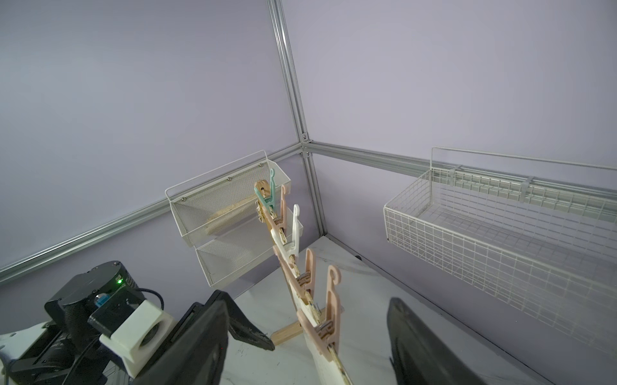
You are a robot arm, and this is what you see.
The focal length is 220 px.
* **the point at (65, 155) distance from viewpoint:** 19.7 inches
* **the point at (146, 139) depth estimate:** 22.6 inches
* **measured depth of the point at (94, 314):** 6.9 inches
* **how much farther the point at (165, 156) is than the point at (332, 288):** 16.9 inches
